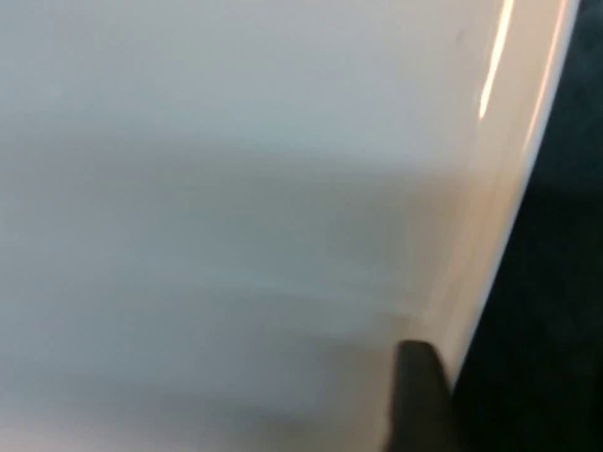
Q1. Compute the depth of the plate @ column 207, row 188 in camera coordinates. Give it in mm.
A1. 173 millimeters.

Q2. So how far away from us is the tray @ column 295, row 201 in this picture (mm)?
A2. 169 millimeters.

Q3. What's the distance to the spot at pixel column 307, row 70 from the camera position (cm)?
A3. 16.1 centimeters.

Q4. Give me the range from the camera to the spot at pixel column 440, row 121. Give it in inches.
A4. 6.2 inches.

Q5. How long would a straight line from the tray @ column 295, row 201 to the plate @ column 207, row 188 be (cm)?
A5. 2.7 centimeters.

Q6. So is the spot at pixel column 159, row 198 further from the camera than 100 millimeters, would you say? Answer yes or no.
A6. Yes.

